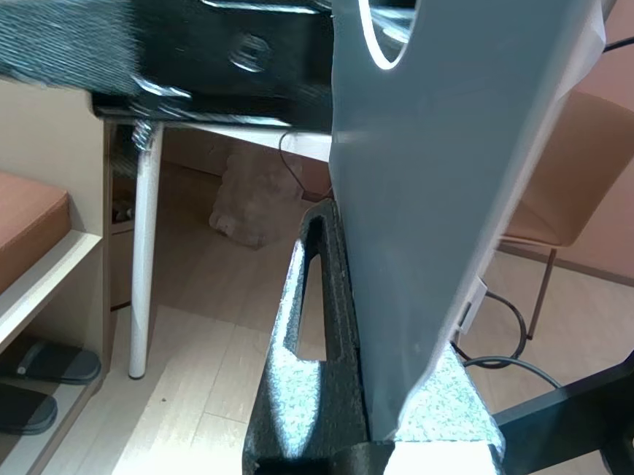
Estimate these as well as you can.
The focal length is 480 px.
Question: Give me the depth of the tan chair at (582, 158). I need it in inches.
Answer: Looks like 50.5in.

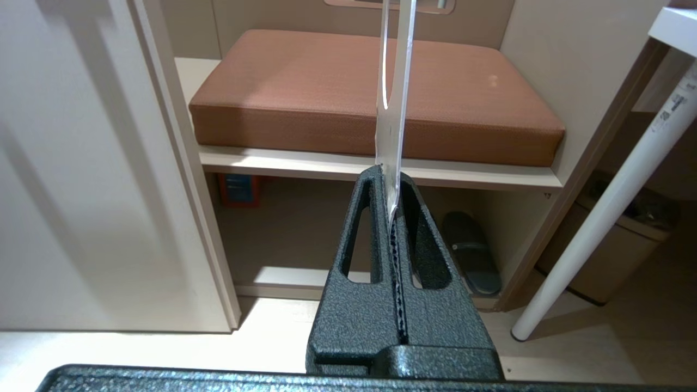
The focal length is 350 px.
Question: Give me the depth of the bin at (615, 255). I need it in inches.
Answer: Looks like 33.4in.

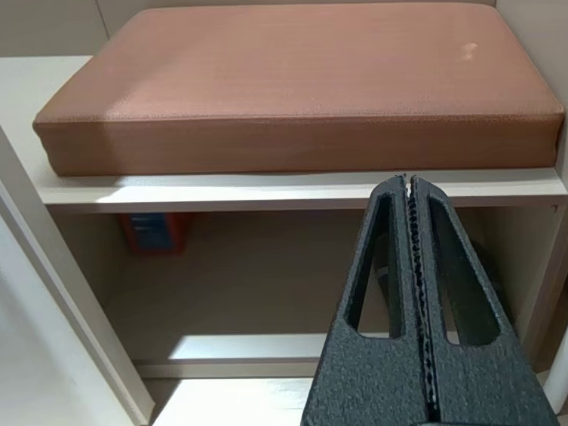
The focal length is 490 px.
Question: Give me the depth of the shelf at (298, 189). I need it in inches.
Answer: Looks like 25.2in.

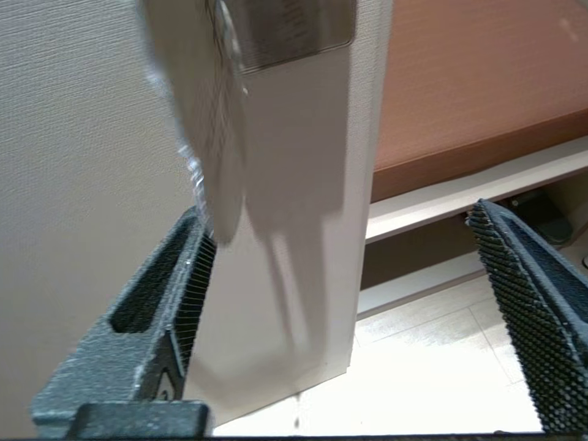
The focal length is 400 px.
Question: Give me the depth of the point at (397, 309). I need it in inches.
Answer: Looks like 39.1in.

